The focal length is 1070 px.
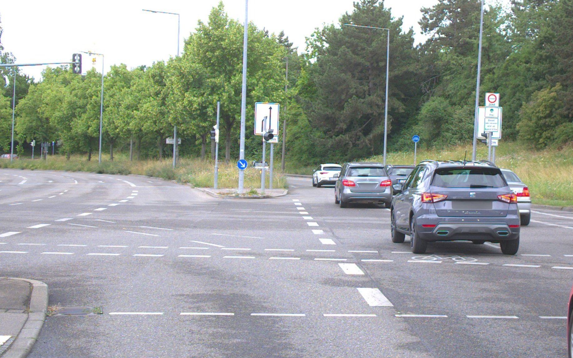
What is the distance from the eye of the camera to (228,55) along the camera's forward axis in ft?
204

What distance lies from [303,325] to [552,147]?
64.3m

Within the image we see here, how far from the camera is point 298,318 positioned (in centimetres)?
1017

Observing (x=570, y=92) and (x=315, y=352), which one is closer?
(x=315, y=352)

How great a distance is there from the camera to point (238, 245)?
61.4 feet

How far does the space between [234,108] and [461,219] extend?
45400mm

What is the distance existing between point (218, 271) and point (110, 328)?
474 centimetres

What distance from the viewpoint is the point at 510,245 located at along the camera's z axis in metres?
17.0

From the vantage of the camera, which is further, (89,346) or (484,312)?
(484,312)

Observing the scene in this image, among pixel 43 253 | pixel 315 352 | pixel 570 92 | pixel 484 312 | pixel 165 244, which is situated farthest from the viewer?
pixel 570 92

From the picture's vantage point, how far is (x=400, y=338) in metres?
9.12

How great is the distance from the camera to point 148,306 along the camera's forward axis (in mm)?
10813

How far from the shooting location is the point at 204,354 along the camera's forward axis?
8314 millimetres

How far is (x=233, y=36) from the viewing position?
62203 millimetres

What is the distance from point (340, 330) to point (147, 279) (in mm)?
4255

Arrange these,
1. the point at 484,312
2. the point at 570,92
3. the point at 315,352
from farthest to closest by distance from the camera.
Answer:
1. the point at 570,92
2. the point at 484,312
3. the point at 315,352

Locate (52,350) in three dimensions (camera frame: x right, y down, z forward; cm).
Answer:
(-185, 134, 846)

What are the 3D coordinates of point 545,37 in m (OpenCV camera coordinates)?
(18.42, -9.99, 76.12)

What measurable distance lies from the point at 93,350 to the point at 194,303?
270cm

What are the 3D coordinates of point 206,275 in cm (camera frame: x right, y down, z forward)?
(-103, 124, 1380)

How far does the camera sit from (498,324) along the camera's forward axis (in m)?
9.99

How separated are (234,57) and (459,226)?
47166 millimetres

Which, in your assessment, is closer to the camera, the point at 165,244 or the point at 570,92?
the point at 165,244
